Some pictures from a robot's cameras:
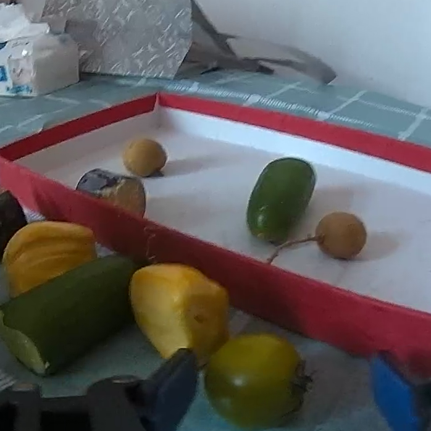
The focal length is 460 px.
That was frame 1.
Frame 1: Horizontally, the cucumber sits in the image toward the right.
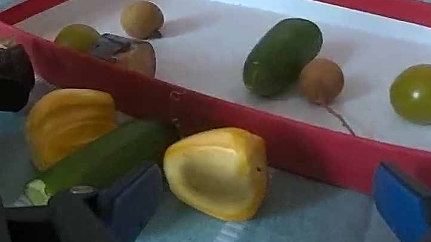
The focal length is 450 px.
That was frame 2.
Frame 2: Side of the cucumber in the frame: right.
